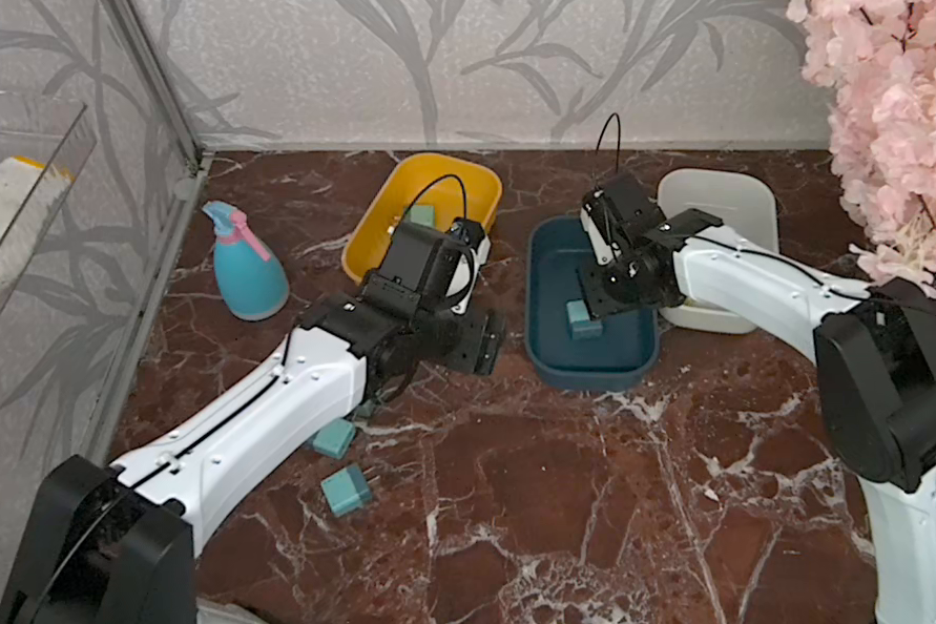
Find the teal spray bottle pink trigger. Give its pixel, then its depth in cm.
(254, 288), 100.6 cm
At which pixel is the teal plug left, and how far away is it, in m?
(336, 438), 0.904 m
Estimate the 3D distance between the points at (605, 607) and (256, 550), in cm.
38.4
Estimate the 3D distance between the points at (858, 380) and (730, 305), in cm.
14.9
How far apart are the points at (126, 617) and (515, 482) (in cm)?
53.0
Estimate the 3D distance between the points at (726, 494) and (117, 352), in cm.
81.9
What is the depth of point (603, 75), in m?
1.18
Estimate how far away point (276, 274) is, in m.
1.03
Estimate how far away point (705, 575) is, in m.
0.83
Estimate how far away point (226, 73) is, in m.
1.16
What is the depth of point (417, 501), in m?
0.88
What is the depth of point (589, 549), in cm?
84.7
